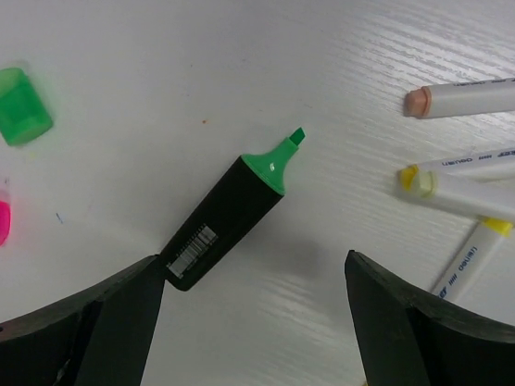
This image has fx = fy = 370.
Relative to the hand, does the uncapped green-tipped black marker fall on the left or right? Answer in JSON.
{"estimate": "left"}

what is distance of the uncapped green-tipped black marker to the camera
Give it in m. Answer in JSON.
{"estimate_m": 0.171}

